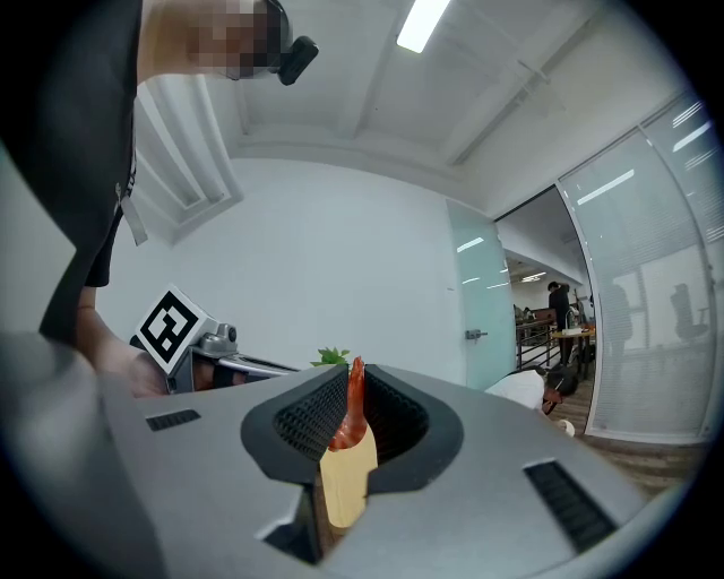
Which is nearer to us in this shot, point column 387, row 129 or point column 477, row 266?
point column 477, row 266

Note to self: check how much farther point column 449, row 154 is from the camera than point column 382, row 312. Roughly is fine. Write numbers in words.
sixty-eight centimetres

What is the Euclidean distance between point column 477, row 266 and point column 408, row 247? Roughly is fine. Write numbers in words.
seventy-seven centimetres

